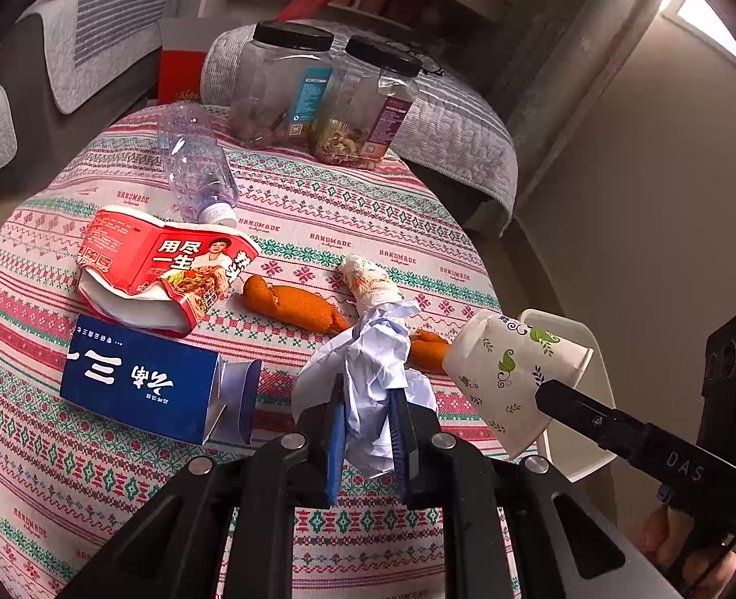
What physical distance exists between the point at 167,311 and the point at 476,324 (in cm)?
19.1

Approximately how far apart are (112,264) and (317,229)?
7.65 inches

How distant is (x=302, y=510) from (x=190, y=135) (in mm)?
335

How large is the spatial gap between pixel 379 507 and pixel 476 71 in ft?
3.474

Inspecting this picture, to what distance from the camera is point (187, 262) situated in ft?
0.599

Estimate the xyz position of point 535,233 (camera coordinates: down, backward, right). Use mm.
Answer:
(-210, -832, 524)

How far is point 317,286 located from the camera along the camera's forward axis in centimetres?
25.7

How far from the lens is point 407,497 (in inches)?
2.50

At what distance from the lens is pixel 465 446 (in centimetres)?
7.1

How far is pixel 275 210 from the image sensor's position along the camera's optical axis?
0.940 ft

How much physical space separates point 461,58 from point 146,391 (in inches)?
48.79

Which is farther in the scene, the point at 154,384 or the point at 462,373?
the point at 462,373

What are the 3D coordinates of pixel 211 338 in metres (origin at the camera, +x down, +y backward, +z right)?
(0.028, -0.200, -0.115)

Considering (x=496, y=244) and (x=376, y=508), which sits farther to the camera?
(x=496, y=244)

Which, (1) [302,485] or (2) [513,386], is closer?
(1) [302,485]

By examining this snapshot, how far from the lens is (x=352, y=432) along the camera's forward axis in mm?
109

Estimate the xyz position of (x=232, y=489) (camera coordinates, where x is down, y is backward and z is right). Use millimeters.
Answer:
(50, -63, -36)

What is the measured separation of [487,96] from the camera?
0.629 meters

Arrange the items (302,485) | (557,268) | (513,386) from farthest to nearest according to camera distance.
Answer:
(557,268) > (513,386) > (302,485)

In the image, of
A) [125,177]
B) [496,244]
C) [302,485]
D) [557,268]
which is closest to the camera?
[302,485]

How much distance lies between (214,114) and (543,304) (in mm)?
907

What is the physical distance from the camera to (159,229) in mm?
193

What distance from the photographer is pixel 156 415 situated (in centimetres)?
12.6
